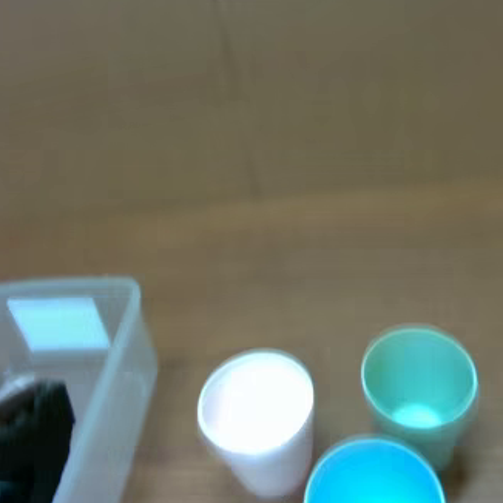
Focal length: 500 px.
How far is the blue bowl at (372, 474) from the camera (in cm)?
28.7
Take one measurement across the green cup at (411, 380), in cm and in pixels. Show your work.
Real span ≈ 8.1 cm
Opposite edges: (368, 350), (469, 420)
Span in the image = √((469 − 368)² + (420 − 350)²) = 123 px
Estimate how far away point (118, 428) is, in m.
0.370
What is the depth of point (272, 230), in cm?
62.4
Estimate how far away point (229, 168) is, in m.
0.661
